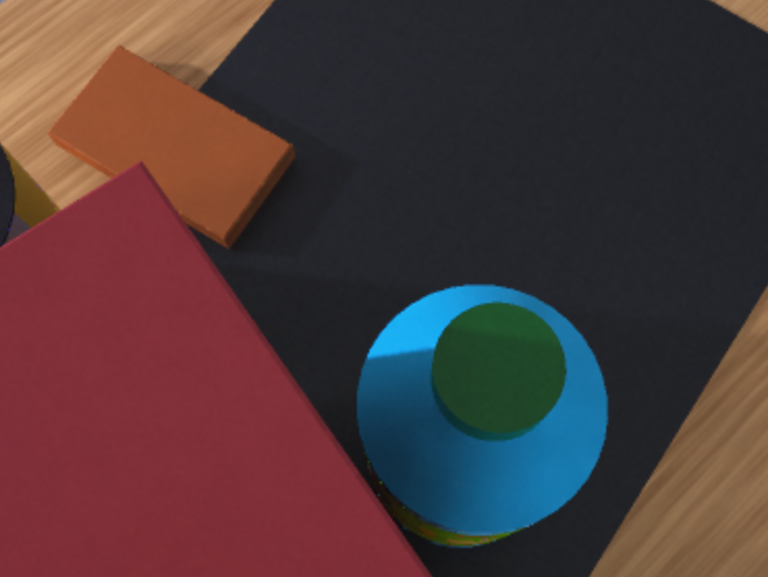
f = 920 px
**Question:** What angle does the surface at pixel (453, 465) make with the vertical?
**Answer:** 35°

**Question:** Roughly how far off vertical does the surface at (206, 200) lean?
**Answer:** 90°

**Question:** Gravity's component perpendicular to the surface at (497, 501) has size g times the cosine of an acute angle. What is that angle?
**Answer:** 55°

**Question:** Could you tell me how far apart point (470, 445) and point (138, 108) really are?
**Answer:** 23.0 centimeters

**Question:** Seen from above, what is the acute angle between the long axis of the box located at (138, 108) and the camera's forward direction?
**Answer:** 55°

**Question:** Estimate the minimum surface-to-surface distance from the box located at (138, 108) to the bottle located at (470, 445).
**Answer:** 8.9 centimeters

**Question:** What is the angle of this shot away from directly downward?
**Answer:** 18°

